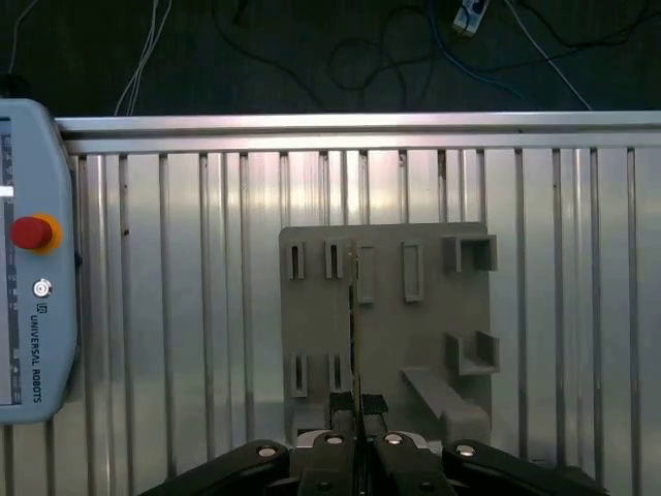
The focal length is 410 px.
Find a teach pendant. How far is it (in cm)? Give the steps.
Position in the image: (36, 300)
Edges: (39, 104), (39, 421)
Size in the image = 421 - 104 = 317 px
Physical size ≈ 28.8 cm
Distance from the camera = focal length · physical size / size in the image = 410 · 28.8 / 317 = 37.2 cm
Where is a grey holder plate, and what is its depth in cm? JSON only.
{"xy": [386, 321], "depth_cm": 40.2}
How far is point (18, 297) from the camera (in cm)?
36.5
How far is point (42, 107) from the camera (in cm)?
37.1
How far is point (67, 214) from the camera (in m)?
0.37
